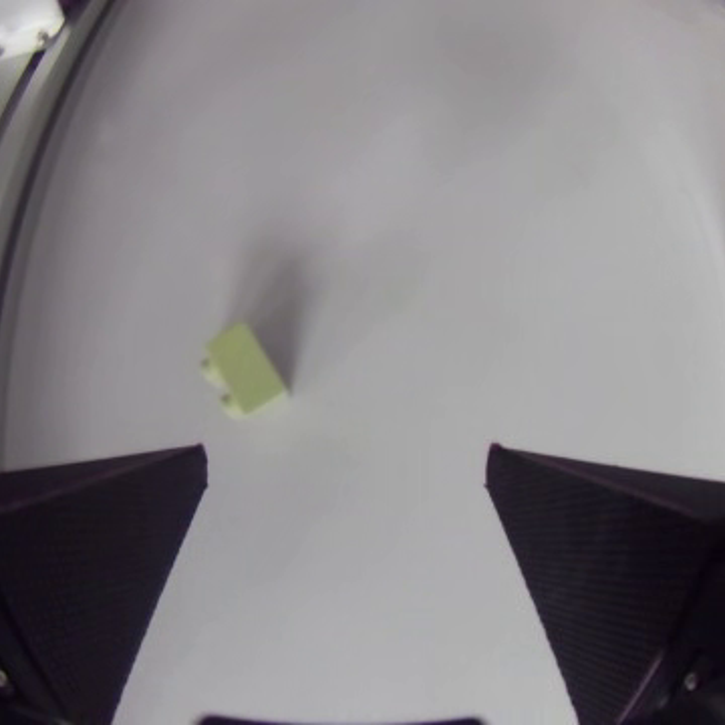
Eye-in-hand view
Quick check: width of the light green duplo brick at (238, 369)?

Somewhere near 2.0 cm.

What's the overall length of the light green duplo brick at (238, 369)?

Looks like 3.1 cm.

